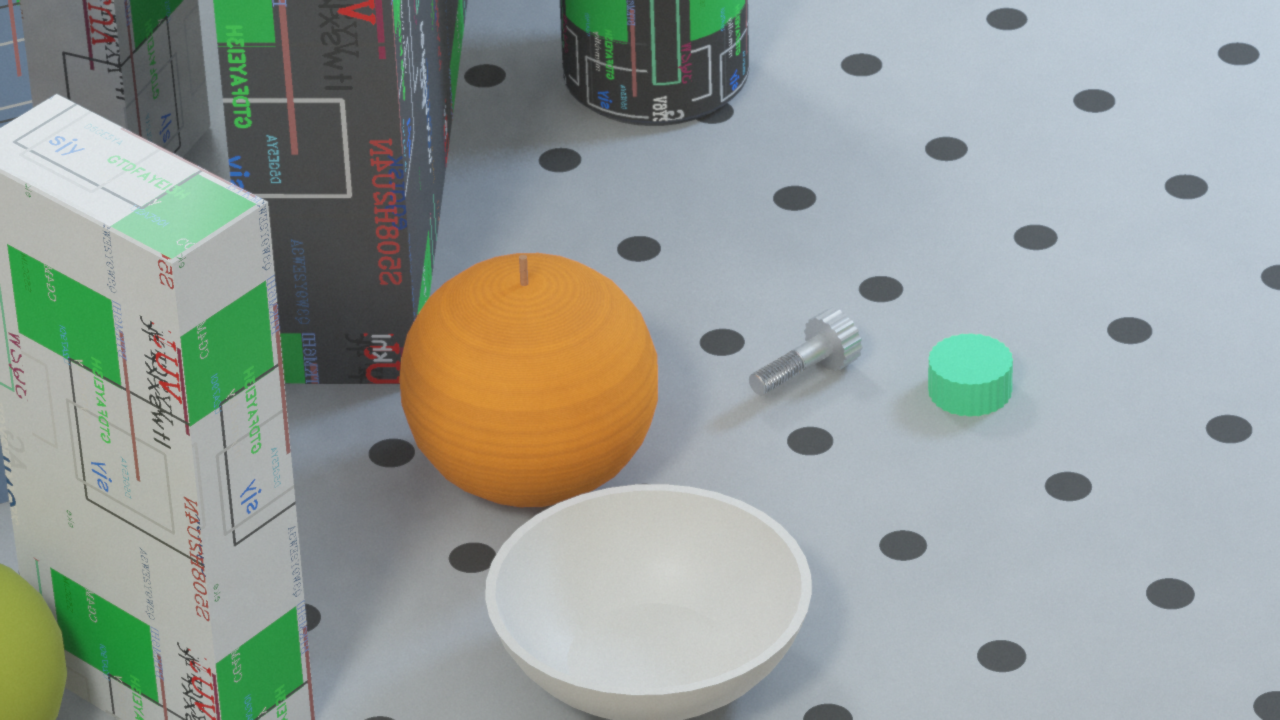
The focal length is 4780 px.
What distance separates the cap located at (970,374) from pixel (425,652), in metres? Answer in JSON. -> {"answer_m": 0.2}
What distance separates pixel (379,334) from pixel (570,315), in metres? Answer in JSON. -> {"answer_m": 0.1}
What distance separates pixel (257,73) from the bolt located at (820,346), in metres? Answer in JSON. -> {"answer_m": 0.2}
What distance separates pixel (62,324) from the bowl located at (648,600), in metres? Answer in JSON. -> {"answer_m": 0.2}
